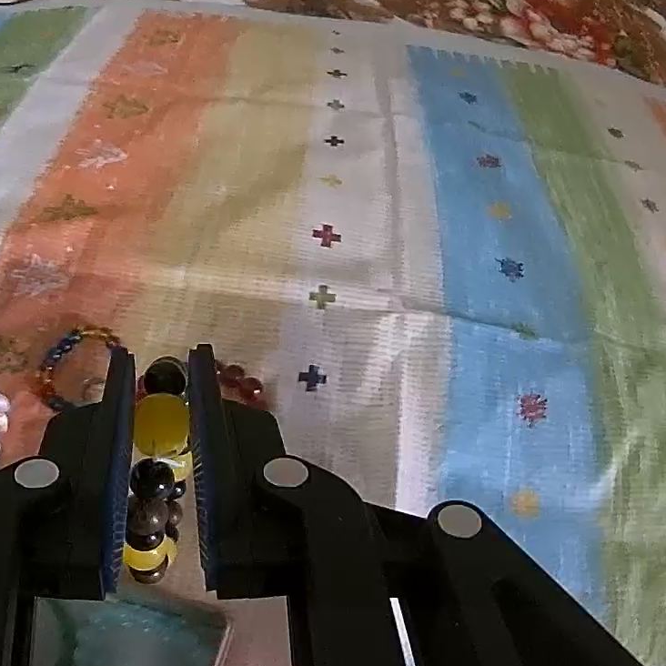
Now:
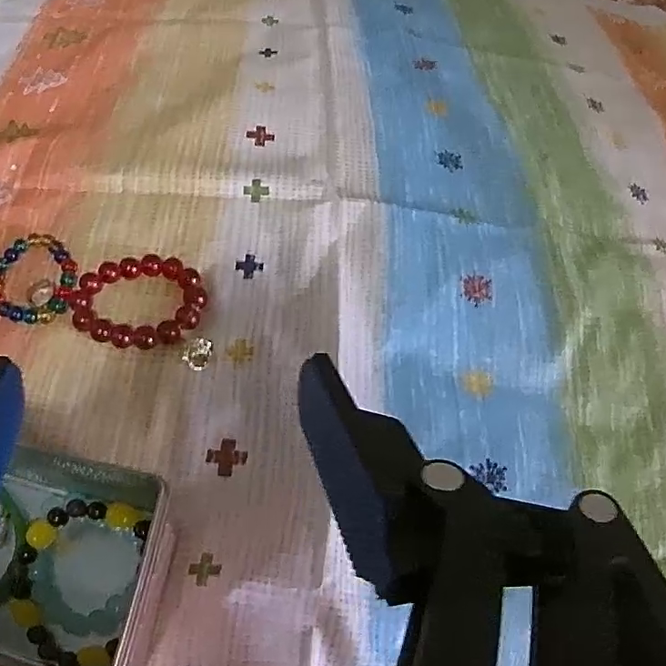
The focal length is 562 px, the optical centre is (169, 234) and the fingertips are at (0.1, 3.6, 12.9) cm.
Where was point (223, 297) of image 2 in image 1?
[284, 410]
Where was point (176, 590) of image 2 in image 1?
out of view
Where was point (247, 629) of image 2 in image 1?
out of view
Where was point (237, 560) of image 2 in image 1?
out of view
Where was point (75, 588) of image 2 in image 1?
out of view
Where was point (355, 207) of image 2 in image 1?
[419, 320]
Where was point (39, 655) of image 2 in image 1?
out of view
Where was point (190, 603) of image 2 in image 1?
out of view
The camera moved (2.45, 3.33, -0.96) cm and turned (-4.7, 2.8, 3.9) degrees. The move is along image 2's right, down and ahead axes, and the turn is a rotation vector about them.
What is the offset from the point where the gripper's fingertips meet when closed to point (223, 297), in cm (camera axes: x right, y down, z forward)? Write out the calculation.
Match in image 1: (284, 410)
Lens distortion: too large to triangulate
Estimated depth: about 31.6 cm
Right of the camera = (x - centre x) * depth / focal length = (223 - 169) * 31.6 / 562 = 3.0 cm
Down from the camera = (y - centre y) * depth / focal length = (297 - 234) * 31.6 / 562 = 3.5 cm
Offset = (right, down, depth) - fingertips = (3.0, 3.5, 31.6) - (0.1, 3.6, 12.9) = (2.9, -0.1, 18.7) cm
Is that point where the fingertips would close? no
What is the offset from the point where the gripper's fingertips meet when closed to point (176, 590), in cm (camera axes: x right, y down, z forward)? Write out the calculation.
Match in image 1: out of view, so can't triangulate
Estimated depth: about 21.3 cm
Right of the camera: about 0.3 cm
Down from the camera: about 15.8 cm
Offset = (right, down, depth) - fingertips = (0.3, 15.8, 21.3) - (0.1, 3.6, 12.9) = (0.2, 12.2, 8.4) cm
Is that point where the fingertips would close? no
